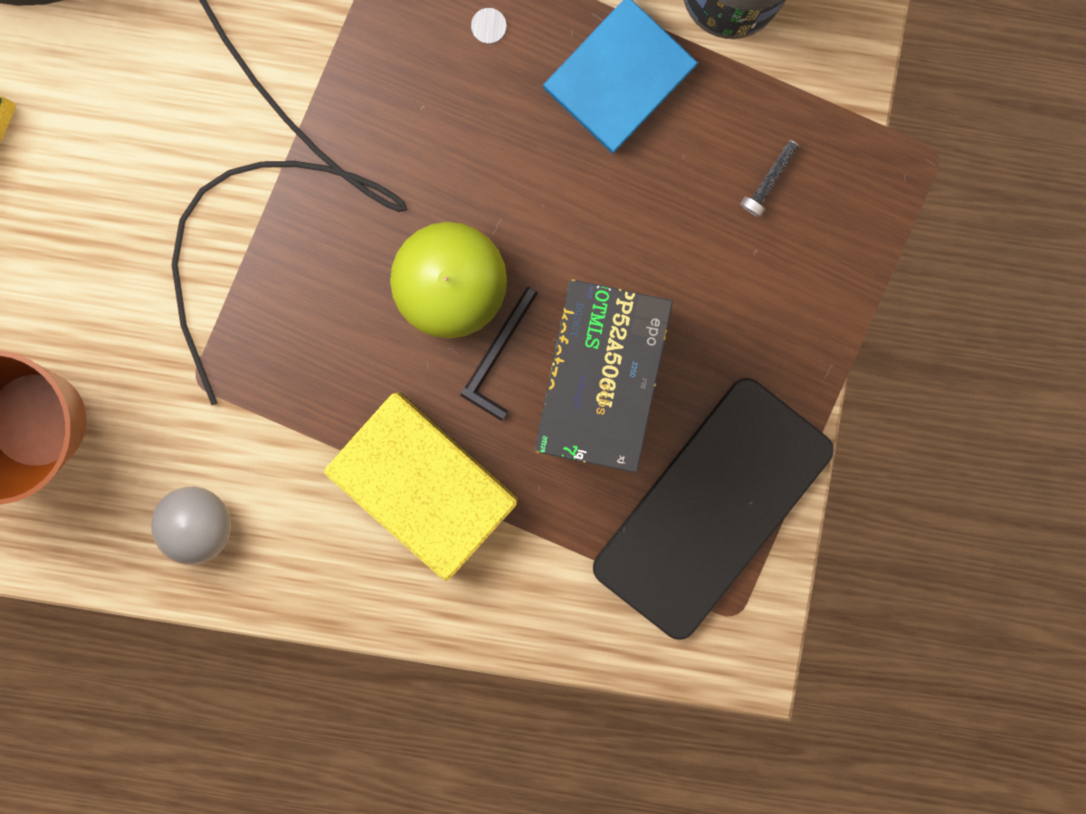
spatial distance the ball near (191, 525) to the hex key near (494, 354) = 0.7 feet
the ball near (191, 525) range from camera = 4.1 feet
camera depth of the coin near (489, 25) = 4.2 feet
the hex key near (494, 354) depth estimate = 4.2 feet
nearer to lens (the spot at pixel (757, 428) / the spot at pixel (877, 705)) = The spot at pixel (757, 428)
